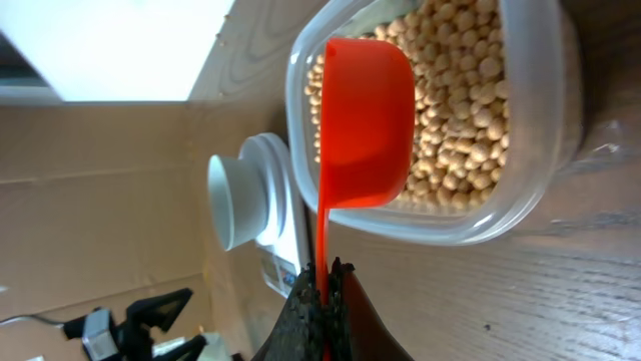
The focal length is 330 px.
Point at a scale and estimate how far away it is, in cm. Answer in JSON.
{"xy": [281, 230], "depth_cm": 39.0}
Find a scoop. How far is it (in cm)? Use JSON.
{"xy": [368, 75], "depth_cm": 9.7}
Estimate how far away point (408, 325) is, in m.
0.252
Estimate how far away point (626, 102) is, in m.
0.128
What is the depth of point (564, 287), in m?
0.153
